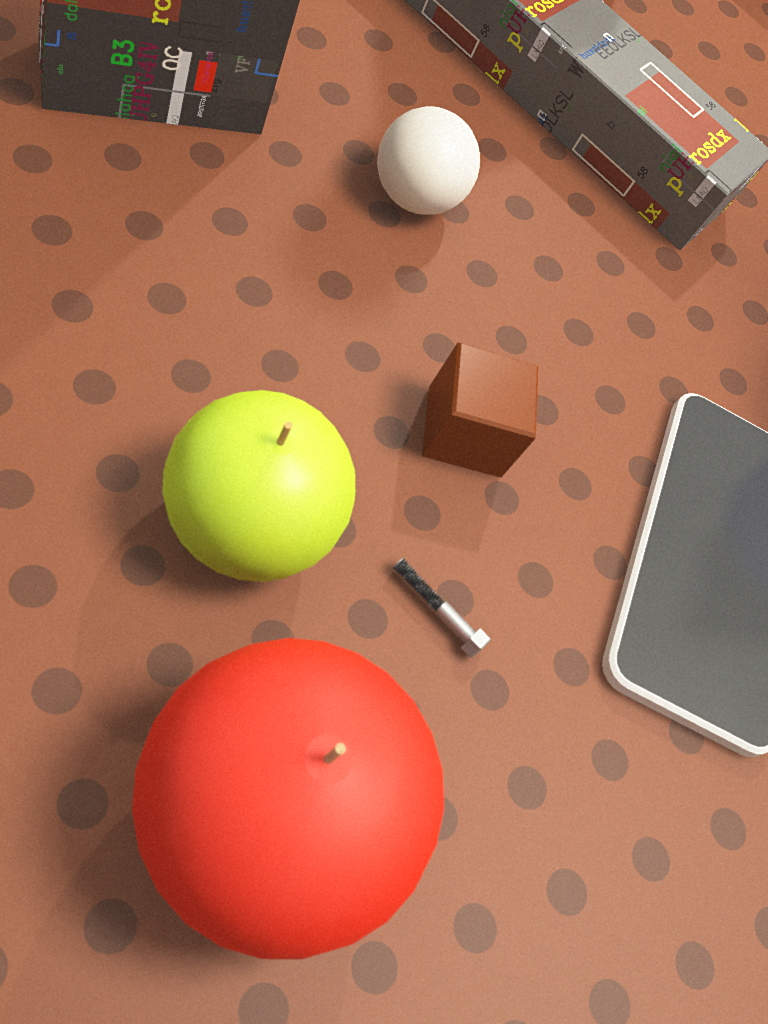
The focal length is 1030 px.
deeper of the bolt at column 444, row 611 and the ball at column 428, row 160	the ball
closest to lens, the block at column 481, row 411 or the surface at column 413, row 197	the block at column 481, row 411
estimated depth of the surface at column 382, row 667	34.5 centimeters
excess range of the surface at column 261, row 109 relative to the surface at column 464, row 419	6.0 centimeters
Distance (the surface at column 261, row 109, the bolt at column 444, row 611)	22.3 centimeters
